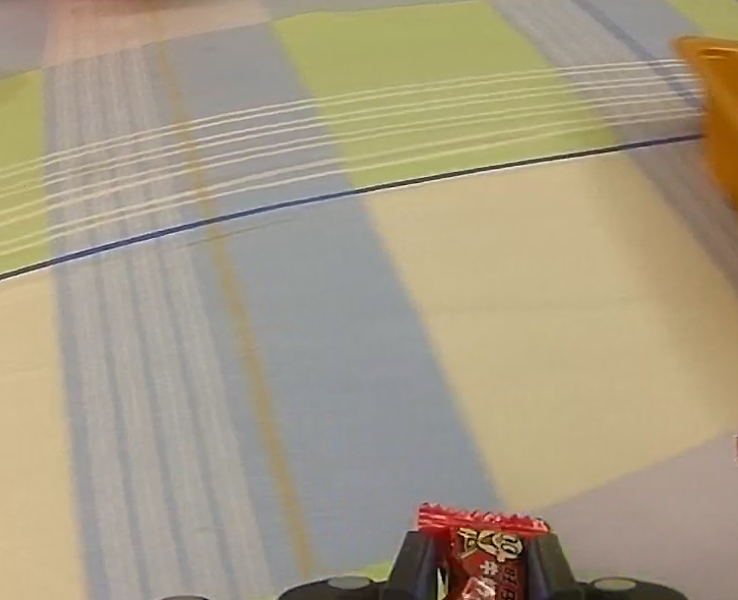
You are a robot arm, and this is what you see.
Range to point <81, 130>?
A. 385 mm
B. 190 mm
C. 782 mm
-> A. 385 mm
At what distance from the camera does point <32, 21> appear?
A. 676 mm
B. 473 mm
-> B. 473 mm
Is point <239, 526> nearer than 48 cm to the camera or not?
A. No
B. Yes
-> B. Yes
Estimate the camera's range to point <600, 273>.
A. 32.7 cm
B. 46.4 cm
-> A. 32.7 cm
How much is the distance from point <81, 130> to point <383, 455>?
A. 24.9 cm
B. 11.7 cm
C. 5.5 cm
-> A. 24.9 cm
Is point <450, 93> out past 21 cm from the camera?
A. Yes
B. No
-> A. Yes
